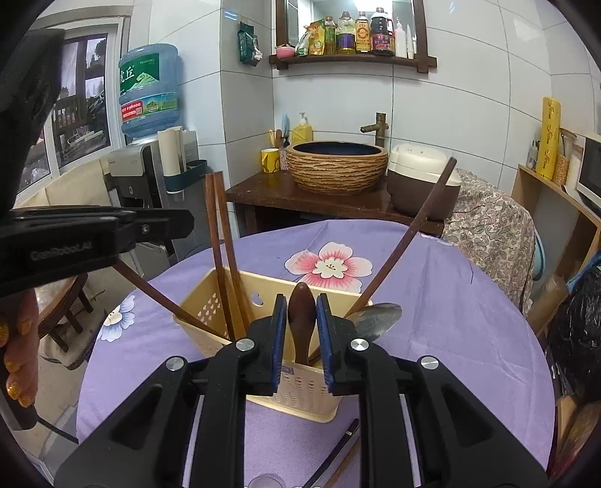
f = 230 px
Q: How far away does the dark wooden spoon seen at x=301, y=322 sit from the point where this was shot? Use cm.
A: ~11.4 centimeters
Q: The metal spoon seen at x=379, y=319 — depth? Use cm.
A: ~13.6 centimeters
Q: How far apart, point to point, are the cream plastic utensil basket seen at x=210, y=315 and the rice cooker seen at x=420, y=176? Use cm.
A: ~57.5 centimeters
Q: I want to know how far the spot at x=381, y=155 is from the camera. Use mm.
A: ~697 millimeters
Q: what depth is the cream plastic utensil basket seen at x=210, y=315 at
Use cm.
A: ~19.8 centimeters
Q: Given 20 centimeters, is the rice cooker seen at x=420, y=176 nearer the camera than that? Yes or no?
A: no
